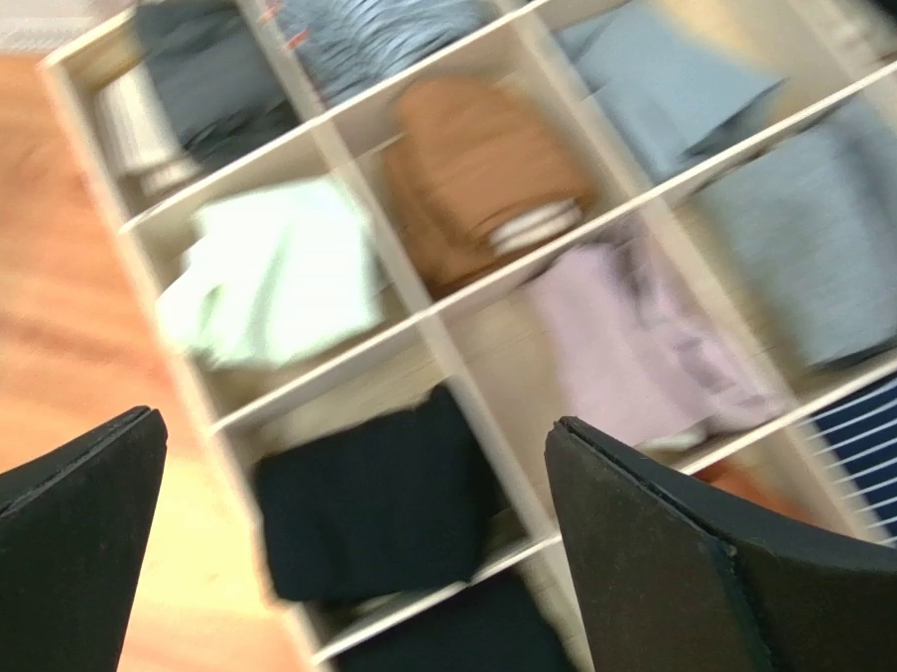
**Operator question: is the pale grey-blue garment at pixel x=822, y=211 to the gripper's left in this view? Write 1 for yes and 0 for no.**
0

**Along the gripper's pointing direction, how far is the fingertip plane from the pale green garment at pixel x=271, y=298?**
about 0.12 m

**how far till the fingertips are even with the pale grey-blue garment at pixel x=822, y=211**
about 0.14 m

**How far across, left or right, is the pale green garment at pixel x=271, y=298 from the jaws?**
left by 0.04 m

